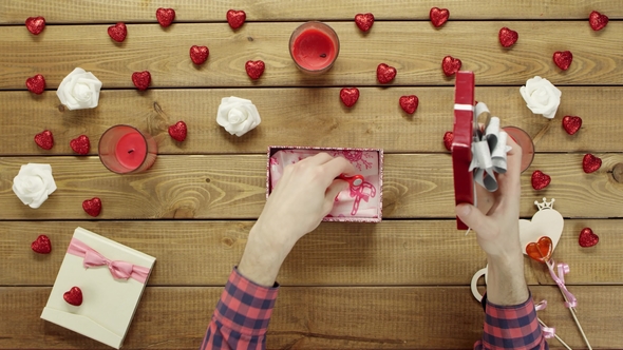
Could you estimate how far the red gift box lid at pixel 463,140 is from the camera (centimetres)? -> 70.5 centimetres
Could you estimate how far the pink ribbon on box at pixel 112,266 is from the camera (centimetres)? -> 98.6 centimetres
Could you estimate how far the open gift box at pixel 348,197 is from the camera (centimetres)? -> 96.5 centimetres
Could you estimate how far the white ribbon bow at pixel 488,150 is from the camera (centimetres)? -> 72.0 centimetres
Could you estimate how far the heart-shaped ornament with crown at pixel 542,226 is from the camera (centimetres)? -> 98.9 centimetres
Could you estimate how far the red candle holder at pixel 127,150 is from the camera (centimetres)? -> 99.2 centimetres
